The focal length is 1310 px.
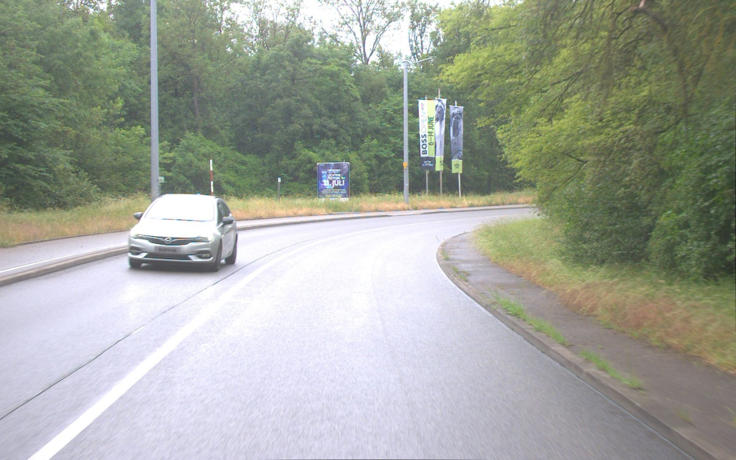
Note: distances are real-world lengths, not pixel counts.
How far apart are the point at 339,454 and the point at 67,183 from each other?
41161mm

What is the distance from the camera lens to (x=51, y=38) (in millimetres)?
50841

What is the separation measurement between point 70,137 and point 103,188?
15.8 feet

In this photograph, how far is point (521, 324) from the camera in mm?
16680

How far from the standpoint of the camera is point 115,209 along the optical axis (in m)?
43.0

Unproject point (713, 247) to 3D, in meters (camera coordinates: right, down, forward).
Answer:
(5.29, 0.34, 19.99)

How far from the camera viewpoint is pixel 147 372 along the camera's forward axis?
38.0 feet

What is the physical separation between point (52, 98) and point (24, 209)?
919 centimetres

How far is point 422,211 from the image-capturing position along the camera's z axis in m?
74.4

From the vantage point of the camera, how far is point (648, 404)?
32.1 ft

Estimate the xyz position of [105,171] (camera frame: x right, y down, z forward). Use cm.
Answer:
(-1010, -206, 5090)

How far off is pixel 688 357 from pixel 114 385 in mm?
5466

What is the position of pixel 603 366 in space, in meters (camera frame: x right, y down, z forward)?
(2.16, 1.27, 11.94)

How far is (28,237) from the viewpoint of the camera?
105 ft

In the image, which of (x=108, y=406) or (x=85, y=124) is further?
(x=85, y=124)

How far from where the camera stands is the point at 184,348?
13361 mm

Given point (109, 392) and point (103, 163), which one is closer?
point (109, 392)

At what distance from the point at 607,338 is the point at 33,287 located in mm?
9665

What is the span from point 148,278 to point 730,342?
41.0 feet

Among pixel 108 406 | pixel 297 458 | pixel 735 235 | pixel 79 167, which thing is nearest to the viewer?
pixel 297 458

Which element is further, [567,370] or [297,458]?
[567,370]

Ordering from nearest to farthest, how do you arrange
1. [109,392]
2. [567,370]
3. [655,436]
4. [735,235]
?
[655,436]
[109,392]
[567,370]
[735,235]

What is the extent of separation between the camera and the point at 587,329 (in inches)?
612
